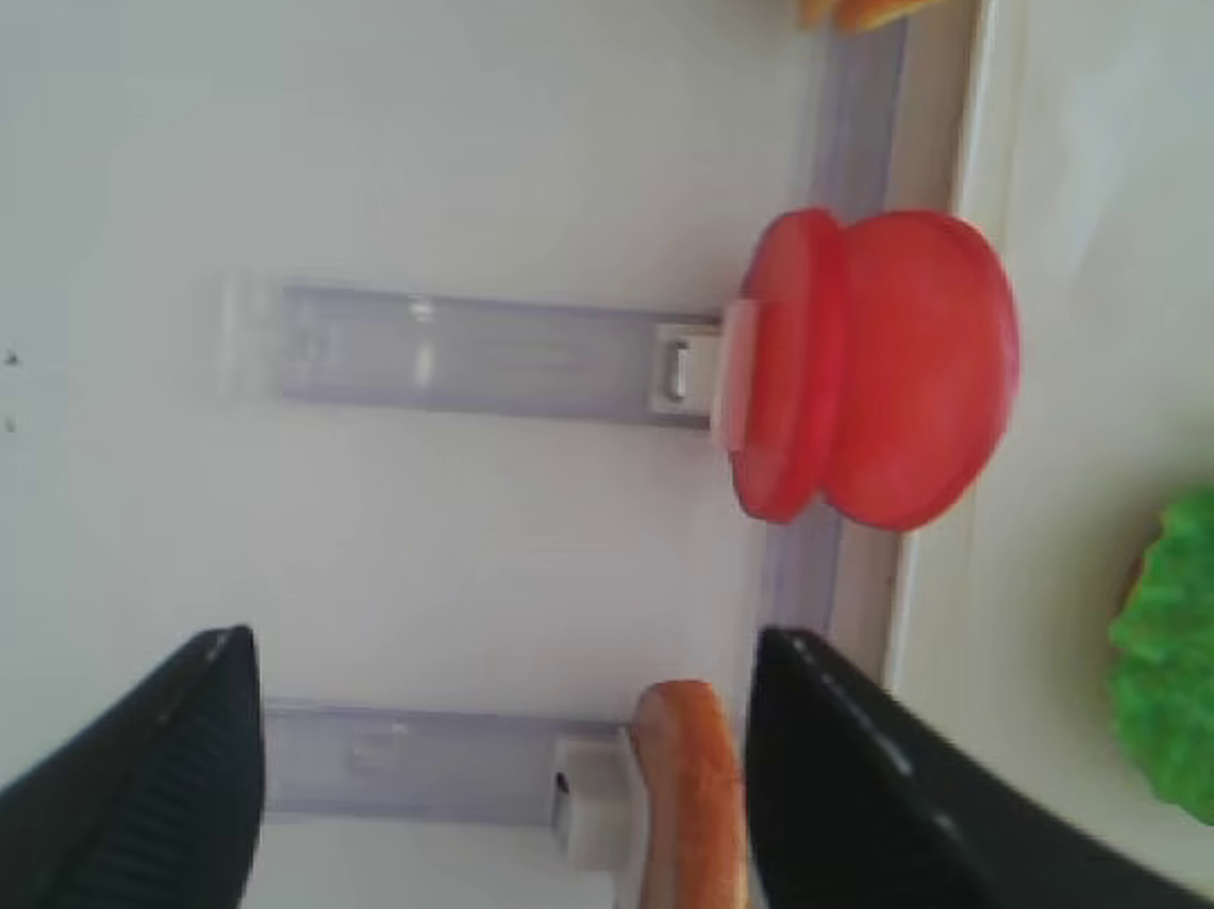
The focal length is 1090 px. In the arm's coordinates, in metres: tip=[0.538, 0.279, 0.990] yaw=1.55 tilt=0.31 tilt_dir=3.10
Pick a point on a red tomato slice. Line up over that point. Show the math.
Red tomato slice: pixel (798, 267)
Going straight down, the gripper lands at: (492, 464)
Gap right in the image: about 0.070 m
Gap up in the image: about 0.053 m
Image right, in the arm's axes = (cos(yaw), sin(yaw)) = (cos(1.55), sin(1.55)) = (0.021, 1.000)
Image up, in the arm's axes = (-sin(yaw), cos(yaw)) = (-1.000, 0.021)
Move = gap right * image right + gap up * image up = 0.070 * (0.021, 1.000) + 0.053 * (-1.000, 0.021) = (-0.052, 0.071) m
Target = tip + move = (0.538, 0.279) + (-0.052, 0.071) = (0.486, 0.350) m
Distance to move = sqrt((-0.052)^2 + 0.071^2) = 0.088 m
Lined up before the move (within 0.02 m)? 0.088 >= 0.02, so no
